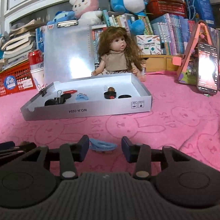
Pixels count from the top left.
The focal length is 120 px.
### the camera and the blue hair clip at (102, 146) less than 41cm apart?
yes

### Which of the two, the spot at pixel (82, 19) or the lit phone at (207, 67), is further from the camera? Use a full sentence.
Checking the spot at pixel (82, 19) against the lit phone at (207, 67), the farther from the camera turns out to be the spot at pixel (82, 19).

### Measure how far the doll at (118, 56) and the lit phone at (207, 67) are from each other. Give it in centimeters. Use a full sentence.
A straight line from the doll at (118, 56) to the lit phone at (207, 67) would be 33.2cm long.

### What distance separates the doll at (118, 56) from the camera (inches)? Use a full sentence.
The depth of the doll at (118, 56) is 18.2in.

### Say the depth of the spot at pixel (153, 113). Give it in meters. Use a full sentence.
The spot at pixel (153, 113) appears at a camera distance of 0.253m.

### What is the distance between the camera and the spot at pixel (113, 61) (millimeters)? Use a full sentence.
Along the camera's viewing axis, the spot at pixel (113, 61) is 474mm out.

